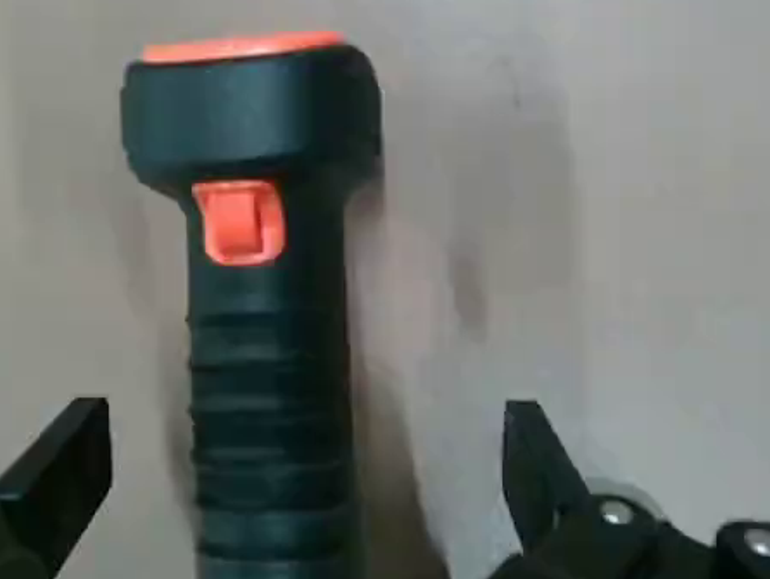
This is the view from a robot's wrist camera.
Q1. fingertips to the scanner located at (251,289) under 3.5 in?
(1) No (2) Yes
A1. (2)

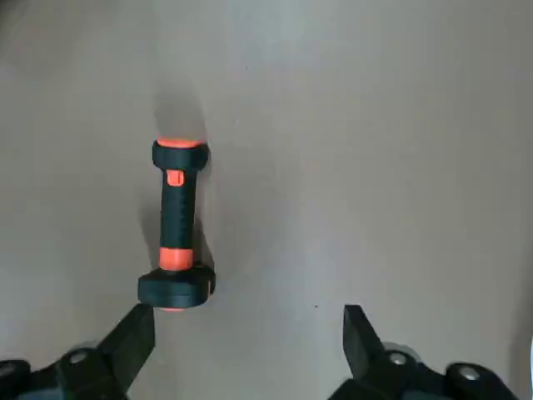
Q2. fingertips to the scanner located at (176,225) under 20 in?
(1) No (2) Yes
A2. (2)

